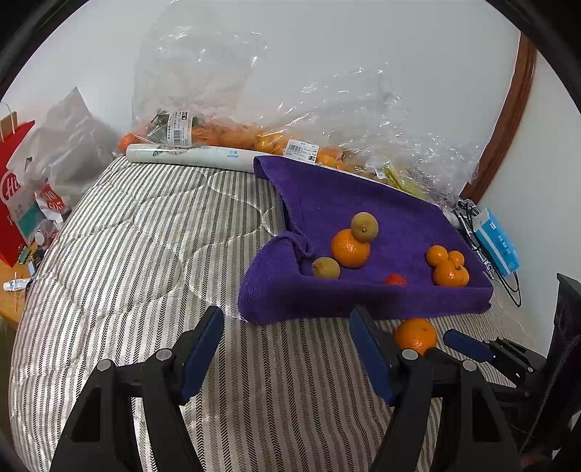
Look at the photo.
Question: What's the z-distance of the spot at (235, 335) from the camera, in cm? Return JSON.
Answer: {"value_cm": 15.5}

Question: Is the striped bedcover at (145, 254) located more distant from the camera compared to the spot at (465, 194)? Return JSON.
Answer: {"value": false}

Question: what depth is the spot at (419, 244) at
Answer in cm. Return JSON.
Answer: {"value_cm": 30.7}

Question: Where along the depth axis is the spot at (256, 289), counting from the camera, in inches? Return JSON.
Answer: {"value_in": 6.2}

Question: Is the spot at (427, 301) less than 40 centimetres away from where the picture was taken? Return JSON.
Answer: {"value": true}

